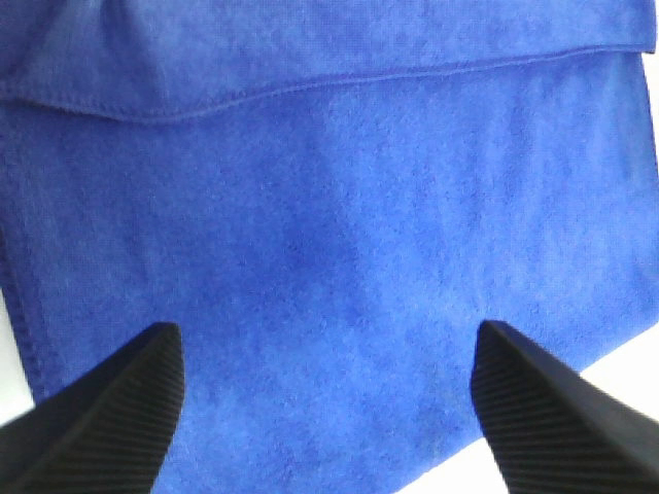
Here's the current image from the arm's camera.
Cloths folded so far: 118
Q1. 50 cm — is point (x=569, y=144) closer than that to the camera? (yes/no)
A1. yes

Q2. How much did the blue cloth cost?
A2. The photo can't show what the blue cloth cost.

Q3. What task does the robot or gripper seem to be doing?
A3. It seems to be handling a piece of cloth, perhaps to fold or unfold it.

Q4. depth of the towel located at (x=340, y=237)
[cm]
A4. 19.4 cm

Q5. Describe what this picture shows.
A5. A blue cloth, partly folded over near the top, lies on a white surface, with two dark gripper fingers at the bottom corners of the view.

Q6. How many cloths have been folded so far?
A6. So far, 118 cloths have been folded.

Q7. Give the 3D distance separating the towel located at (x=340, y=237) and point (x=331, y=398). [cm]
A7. 6.1 cm

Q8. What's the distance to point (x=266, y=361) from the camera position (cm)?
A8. 17.8 cm

